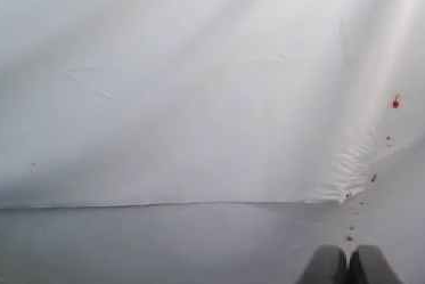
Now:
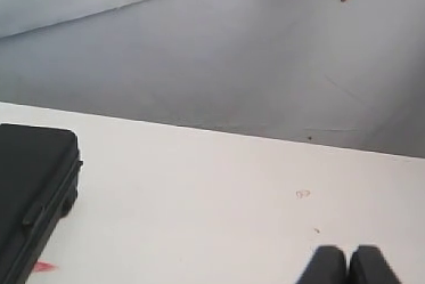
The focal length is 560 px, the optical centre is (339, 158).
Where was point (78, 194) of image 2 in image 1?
out of view
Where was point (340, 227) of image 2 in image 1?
out of view
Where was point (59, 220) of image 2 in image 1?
out of view
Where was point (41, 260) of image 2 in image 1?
out of view
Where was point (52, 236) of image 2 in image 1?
out of view
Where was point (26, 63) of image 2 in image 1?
[41, 235]
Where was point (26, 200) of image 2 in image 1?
out of view
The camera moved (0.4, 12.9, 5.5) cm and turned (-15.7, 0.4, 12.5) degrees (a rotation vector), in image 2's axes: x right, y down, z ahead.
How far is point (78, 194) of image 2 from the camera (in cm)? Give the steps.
In image 1: out of view, so can't triangulate
Estimated depth ≈ 51.4 cm
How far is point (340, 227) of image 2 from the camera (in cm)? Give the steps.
In image 1: out of view, so can't triangulate
Estimated depth ≈ 54.9 cm
